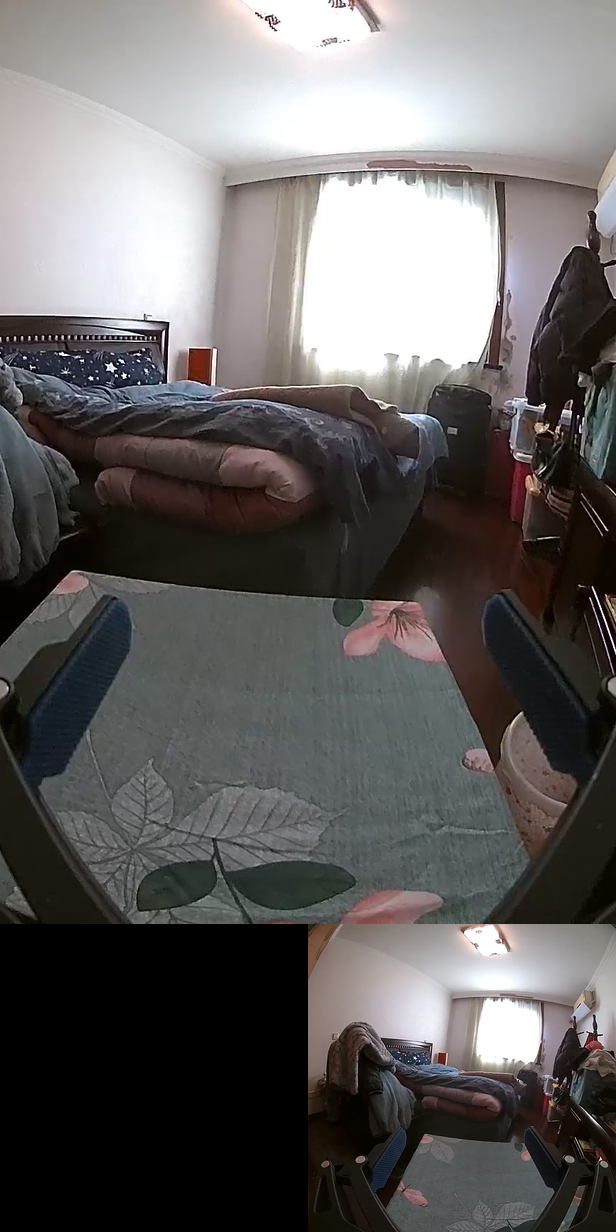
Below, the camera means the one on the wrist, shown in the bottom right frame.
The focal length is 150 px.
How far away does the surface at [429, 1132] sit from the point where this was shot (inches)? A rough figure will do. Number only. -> 40
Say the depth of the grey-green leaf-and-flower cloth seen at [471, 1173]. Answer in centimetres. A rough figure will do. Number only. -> 43
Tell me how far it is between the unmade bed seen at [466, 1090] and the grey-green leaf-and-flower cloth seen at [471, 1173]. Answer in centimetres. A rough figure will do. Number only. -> 56
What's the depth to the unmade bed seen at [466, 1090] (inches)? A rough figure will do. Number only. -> 36
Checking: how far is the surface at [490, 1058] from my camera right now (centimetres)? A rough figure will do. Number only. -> 342
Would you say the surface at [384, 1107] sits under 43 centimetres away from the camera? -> no
